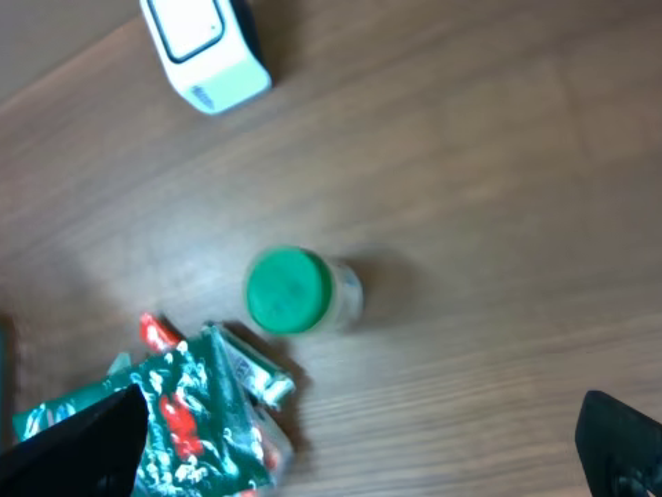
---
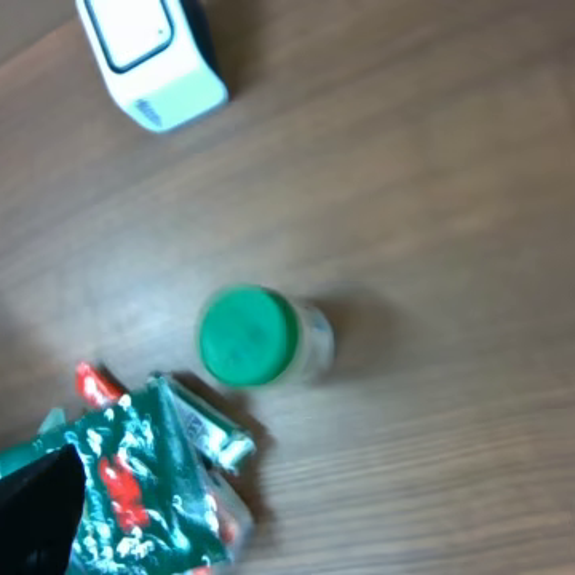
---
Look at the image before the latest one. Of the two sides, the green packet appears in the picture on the left.
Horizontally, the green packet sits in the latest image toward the left.
